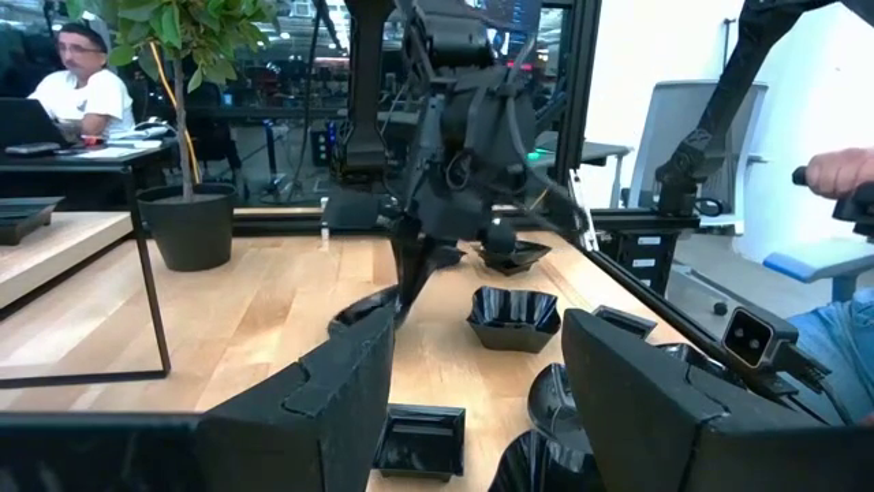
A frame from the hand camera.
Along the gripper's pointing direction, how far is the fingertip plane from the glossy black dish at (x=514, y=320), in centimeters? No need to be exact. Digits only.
31

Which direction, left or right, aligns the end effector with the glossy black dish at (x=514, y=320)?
right

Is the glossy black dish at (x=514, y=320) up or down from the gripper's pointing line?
down

